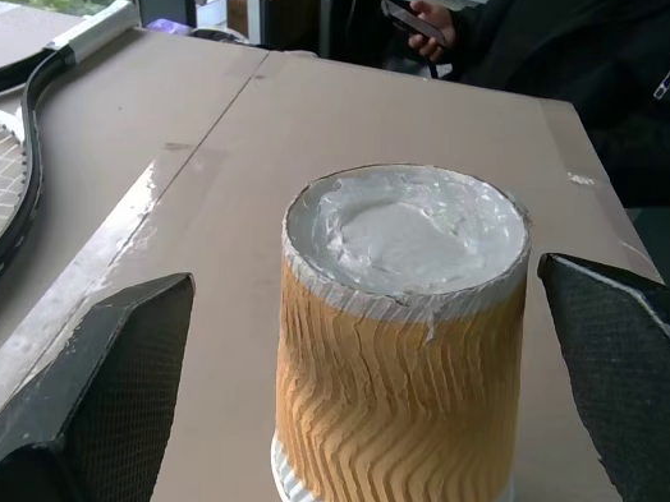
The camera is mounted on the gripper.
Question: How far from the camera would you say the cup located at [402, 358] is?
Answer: 98 millimetres

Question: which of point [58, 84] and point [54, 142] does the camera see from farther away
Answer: Point [58, 84]

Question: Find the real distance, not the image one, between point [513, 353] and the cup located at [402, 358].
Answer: 29 millimetres

